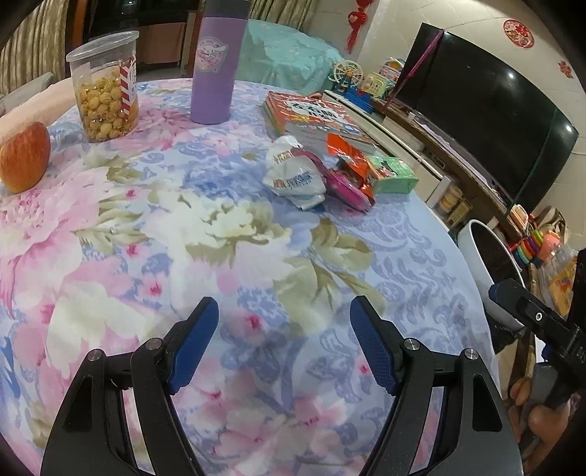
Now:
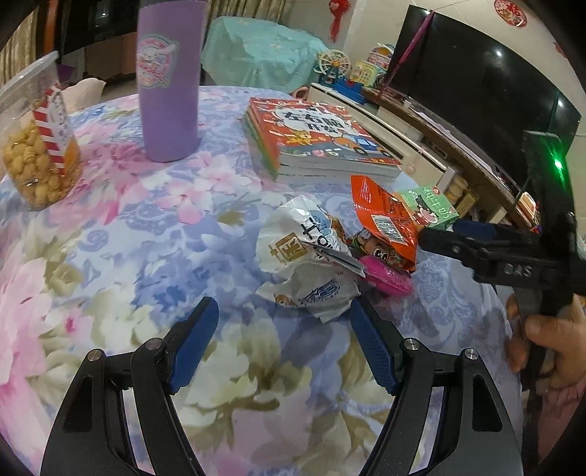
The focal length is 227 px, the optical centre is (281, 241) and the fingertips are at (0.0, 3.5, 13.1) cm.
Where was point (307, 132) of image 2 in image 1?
[307, 116]
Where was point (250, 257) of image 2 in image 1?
[260, 177]
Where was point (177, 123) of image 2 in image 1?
[218, 99]
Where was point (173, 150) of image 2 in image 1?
[212, 116]
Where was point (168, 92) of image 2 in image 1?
[216, 76]
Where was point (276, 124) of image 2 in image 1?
[286, 108]
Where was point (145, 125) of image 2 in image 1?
[195, 96]
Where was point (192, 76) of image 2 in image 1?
[233, 69]
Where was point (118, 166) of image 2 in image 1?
[168, 122]
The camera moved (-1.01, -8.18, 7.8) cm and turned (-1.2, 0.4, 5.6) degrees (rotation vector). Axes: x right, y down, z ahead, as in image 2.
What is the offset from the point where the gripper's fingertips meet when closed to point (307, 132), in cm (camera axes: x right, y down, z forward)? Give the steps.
Same point in image 1: (307, 116)
Lens distortion: too large to triangulate
Estimated depth ≈ 22.4 cm
Right of the camera ≈ 2.7 cm
Down from the camera ≈ -11.8 cm
Offset = (right, down, depth) − fingertips = (2.7, -11.8, 22.4) − (0.0, 3.5, 13.1) = (2.7, -15.3, 9.3) cm
If I closed now, would that point be between the fingertips? no
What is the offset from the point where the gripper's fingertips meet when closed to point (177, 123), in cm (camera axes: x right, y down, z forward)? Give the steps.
Same point in image 1: (218, 99)
Lens distortion: too large to triangulate
Estimated depth ≈ 17.5 cm
Right of the camera ≈ -9.7 cm
Down from the camera ≈ -11.0 cm
Offset = (right, down, depth) − fingertips = (-9.7, -11.0, 17.5) − (0.0, 3.5, 13.1) = (-9.7, -14.5, 4.4) cm
If I closed now, would that point be between the fingertips? no
